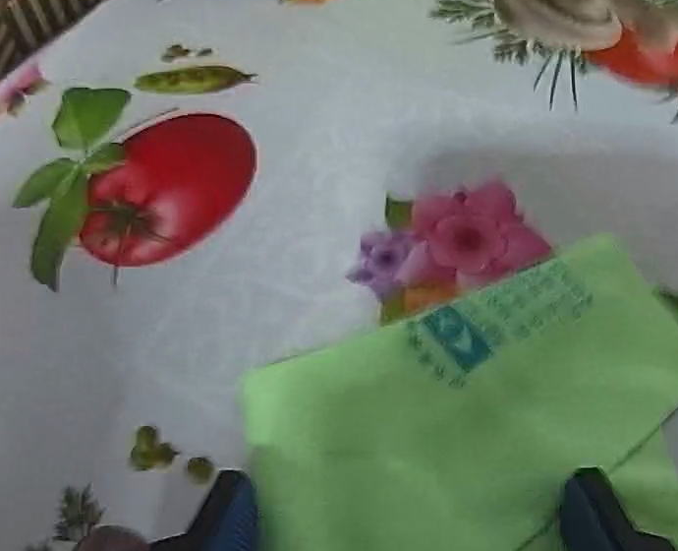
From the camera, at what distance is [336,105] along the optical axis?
7.97 inches

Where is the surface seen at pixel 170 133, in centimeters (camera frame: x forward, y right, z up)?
(21.4, -6.3, 5.3)

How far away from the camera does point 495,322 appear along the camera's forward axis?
139mm

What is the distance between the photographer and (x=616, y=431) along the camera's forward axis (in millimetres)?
121

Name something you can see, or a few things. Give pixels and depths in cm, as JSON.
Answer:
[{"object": "folded light-green cloth", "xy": [458, 442], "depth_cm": 12.7}]

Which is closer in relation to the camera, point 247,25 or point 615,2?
point 615,2

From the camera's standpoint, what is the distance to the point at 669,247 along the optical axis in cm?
14.7

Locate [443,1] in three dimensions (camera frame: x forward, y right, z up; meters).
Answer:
(0.231, 0.041, 0.115)

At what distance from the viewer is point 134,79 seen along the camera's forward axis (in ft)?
0.79

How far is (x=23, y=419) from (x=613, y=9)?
0.853 feet

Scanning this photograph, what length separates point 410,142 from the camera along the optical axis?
0.19m

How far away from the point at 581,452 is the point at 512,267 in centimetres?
5.3

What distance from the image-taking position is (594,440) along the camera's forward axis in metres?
0.12

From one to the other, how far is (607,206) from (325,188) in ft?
0.27

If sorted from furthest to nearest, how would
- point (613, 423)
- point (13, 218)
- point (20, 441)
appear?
point (13, 218) > point (20, 441) > point (613, 423)

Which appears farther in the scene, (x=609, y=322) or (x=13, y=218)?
(x=13, y=218)

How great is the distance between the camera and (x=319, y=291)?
161mm
